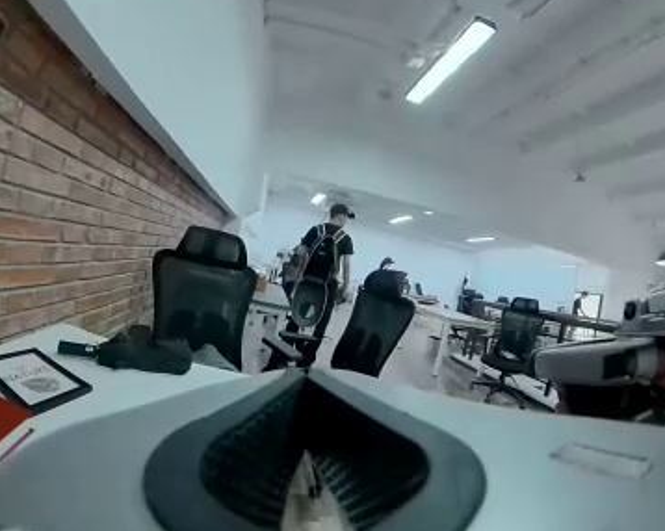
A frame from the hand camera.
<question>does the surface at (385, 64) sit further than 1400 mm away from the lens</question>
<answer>Yes</answer>
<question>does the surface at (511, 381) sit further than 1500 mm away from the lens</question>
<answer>Yes</answer>
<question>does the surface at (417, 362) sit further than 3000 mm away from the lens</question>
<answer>Yes</answer>
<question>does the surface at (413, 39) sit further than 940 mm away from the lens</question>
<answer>Yes</answer>
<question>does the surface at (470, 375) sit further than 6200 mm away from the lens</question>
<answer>No</answer>
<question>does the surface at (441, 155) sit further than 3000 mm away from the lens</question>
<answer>Yes</answer>
